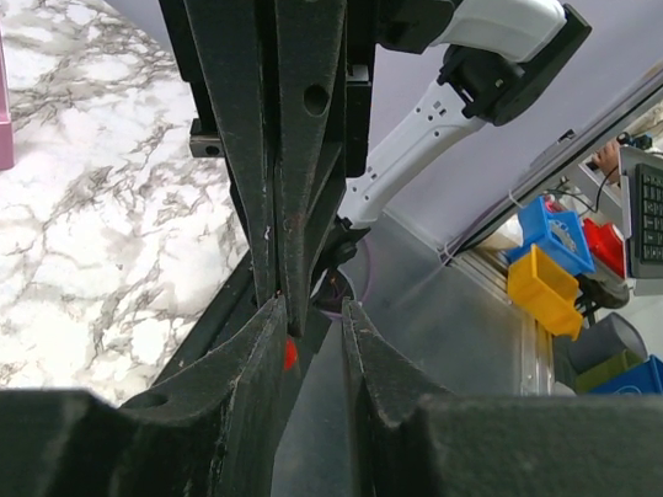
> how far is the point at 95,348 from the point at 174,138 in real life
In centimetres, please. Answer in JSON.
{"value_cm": 35.4}
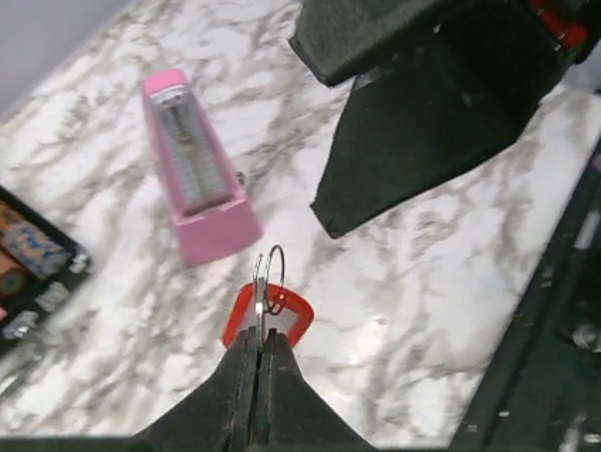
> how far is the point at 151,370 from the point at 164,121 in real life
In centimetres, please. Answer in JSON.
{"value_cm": 24.2}
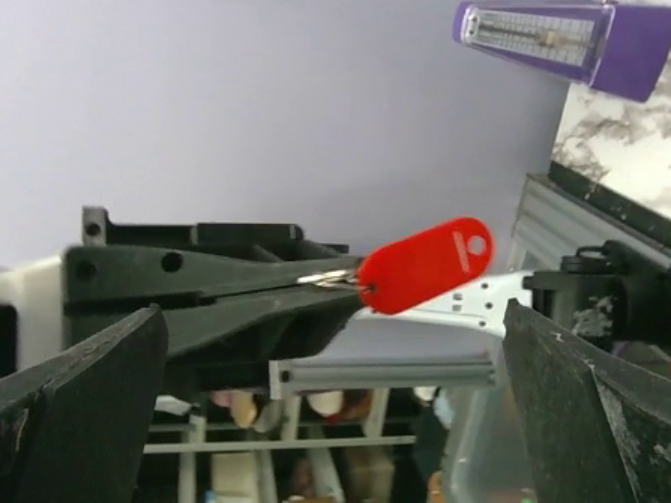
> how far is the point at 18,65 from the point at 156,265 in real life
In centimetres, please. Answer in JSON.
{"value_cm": 51.9}
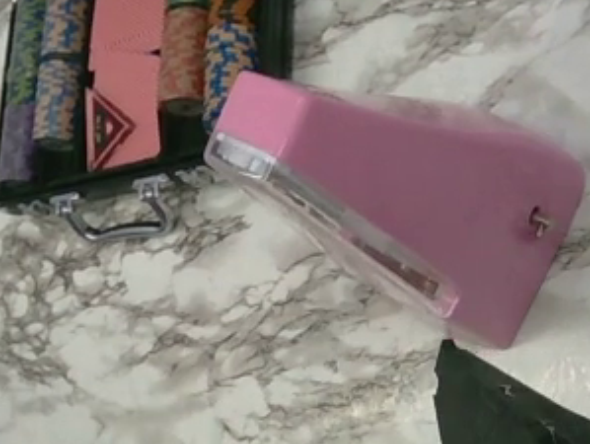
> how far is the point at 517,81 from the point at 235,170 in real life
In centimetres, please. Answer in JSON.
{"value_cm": 21.9}
